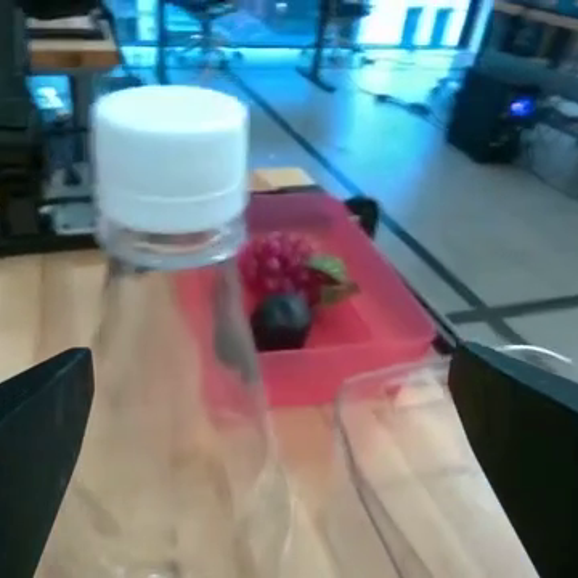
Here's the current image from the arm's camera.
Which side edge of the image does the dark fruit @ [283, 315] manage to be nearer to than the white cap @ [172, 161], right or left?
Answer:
Right.
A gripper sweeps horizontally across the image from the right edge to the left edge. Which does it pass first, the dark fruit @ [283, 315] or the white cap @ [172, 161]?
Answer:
The dark fruit.
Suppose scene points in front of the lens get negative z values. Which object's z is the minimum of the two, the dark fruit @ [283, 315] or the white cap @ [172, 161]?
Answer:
The dark fruit.
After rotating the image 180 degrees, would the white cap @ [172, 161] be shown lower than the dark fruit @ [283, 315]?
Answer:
Yes.
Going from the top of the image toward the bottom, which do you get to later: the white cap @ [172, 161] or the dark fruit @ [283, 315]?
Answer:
The dark fruit.
